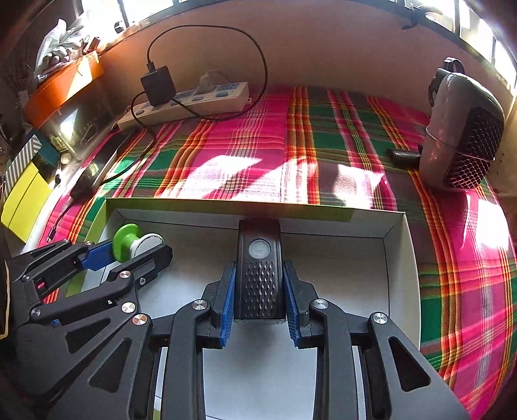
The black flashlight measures 26 millimeters across.
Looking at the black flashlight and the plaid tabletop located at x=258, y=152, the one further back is the plaid tabletop.
